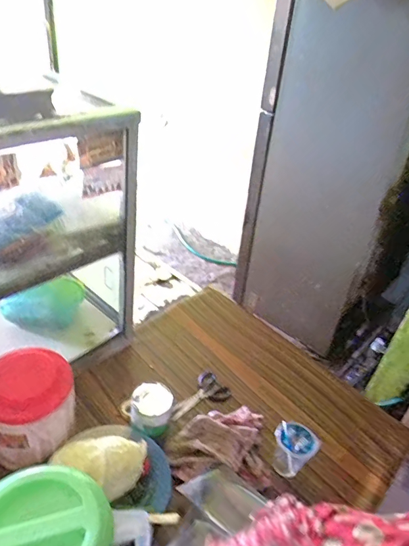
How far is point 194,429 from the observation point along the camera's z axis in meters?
0.79

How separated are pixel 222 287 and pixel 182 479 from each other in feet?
5.88

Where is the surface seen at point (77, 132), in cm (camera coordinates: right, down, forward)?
(-19.3, -21.3, 64.3)

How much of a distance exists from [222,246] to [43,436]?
7.154 ft

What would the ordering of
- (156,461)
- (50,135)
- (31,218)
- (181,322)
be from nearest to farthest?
(50,135) < (31,218) < (156,461) < (181,322)

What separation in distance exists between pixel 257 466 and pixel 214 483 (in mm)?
103

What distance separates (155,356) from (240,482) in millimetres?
350

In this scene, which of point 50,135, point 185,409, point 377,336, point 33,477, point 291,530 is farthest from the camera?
point 377,336

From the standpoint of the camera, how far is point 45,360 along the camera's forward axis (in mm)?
717

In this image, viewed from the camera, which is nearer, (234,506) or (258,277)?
(234,506)

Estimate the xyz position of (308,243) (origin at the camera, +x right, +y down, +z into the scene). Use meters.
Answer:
(0.411, -0.118, 1.672)

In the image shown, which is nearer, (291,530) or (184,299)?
(291,530)

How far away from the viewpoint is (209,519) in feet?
2.27

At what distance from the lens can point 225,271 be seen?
8.180 ft

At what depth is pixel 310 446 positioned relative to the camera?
758 millimetres

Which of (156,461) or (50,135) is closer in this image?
(50,135)

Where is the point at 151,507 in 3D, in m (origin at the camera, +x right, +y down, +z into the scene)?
(-0.088, 0.389, 0.705)

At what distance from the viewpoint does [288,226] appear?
1.69 metres

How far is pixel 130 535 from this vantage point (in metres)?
0.49

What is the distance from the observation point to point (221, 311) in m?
1.14

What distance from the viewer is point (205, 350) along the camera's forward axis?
1022 millimetres

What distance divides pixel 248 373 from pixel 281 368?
8.6cm

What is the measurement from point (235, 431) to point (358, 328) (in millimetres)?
1314
